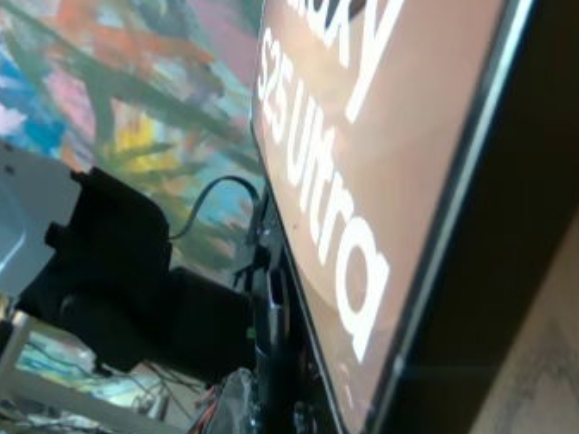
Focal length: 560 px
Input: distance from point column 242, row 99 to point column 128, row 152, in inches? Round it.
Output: Somewhere around 13 in.
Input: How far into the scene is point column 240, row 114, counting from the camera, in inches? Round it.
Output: Roughly 41 in from the viewpoint.
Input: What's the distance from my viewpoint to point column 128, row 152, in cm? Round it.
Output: 122 cm, roughly.
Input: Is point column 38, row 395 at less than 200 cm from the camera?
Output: yes
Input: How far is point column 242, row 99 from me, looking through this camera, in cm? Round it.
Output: Roughly 102 cm from the viewpoint.
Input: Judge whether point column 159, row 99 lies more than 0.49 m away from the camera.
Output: yes
